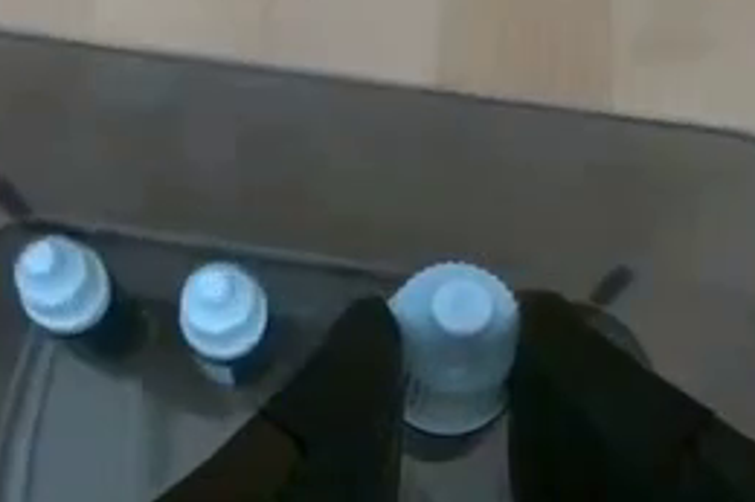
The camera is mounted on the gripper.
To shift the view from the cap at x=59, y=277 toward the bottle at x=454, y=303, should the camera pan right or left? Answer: Right
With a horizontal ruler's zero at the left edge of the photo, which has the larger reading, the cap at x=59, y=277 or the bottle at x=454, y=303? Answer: The bottle
